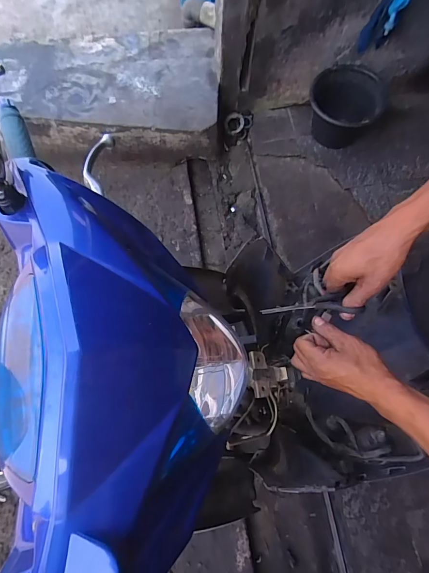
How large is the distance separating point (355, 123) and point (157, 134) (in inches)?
29.19

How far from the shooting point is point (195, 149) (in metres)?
1.414

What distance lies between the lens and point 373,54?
4.438 ft

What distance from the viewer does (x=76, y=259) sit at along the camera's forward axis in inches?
10.75

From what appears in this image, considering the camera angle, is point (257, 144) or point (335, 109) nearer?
point (335, 109)

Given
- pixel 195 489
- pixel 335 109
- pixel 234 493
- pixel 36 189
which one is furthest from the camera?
pixel 335 109

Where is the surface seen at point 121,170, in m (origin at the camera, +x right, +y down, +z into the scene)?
(-0.407, -0.491, 1.497)

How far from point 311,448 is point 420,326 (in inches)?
10.21

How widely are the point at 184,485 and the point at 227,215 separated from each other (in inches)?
50.63

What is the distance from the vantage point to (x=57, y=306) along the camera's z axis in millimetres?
241

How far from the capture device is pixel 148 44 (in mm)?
1440

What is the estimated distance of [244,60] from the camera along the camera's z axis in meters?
1.316

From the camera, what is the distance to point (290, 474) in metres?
0.463

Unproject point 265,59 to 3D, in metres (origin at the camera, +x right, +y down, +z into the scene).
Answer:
(0.183, -0.828, 1.332)

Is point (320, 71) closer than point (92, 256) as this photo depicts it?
No

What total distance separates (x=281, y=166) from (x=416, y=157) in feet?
1.746

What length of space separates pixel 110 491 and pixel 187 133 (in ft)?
4.373

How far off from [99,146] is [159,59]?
49.07 inches

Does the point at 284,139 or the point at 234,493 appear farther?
the point at 284,139

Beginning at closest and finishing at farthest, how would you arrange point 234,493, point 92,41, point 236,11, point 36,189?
point 36,189 → point 234,493 → point 236,11 → point 92,41

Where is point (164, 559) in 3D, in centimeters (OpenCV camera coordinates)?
(-3.8, 21.0, 24.3)

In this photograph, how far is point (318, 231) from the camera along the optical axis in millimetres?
1366

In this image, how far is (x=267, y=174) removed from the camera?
1.472 m
